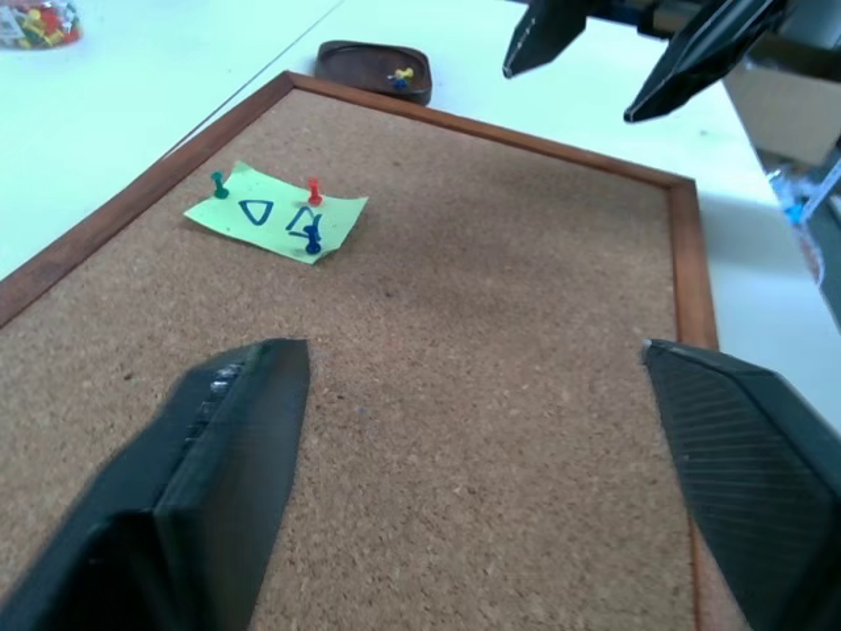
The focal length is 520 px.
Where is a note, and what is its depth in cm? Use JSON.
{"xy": [276, 212], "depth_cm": 26.2}
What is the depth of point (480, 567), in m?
0.157
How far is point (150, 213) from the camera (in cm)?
25.1
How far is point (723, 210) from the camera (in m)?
0.339
